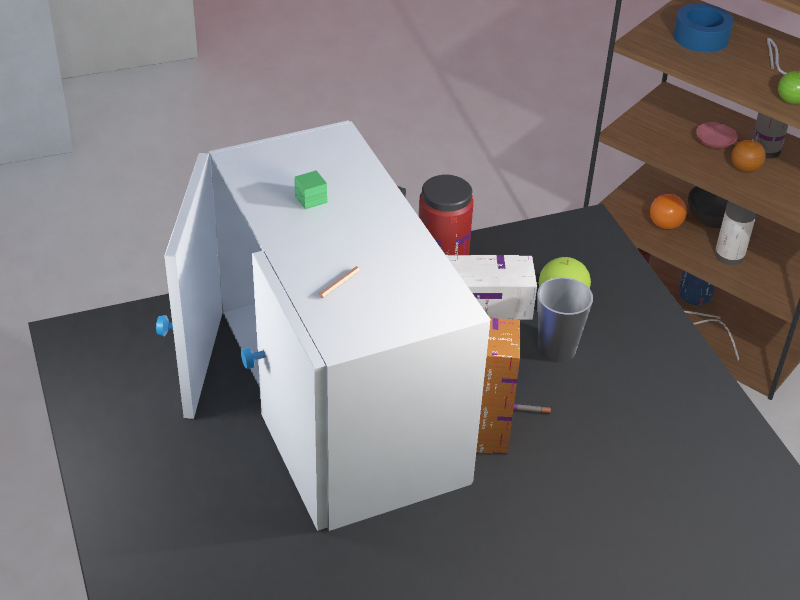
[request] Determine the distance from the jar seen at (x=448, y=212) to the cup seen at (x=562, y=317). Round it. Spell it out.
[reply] twenty-six centimetres
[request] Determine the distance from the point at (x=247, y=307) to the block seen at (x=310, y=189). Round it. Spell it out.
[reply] thirty-six centimetres
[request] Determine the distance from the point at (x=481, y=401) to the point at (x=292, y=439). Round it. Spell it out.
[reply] twenty-five centimetres
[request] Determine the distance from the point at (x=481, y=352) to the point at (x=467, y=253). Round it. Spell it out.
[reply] fifty centimetres
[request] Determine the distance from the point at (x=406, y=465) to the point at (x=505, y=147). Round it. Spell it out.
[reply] two hundred eight centimetres
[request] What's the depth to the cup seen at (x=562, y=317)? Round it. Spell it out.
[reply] one hundred eighty-three centimetres
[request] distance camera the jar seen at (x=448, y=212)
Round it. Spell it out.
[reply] one hundred ninety-six centimetres
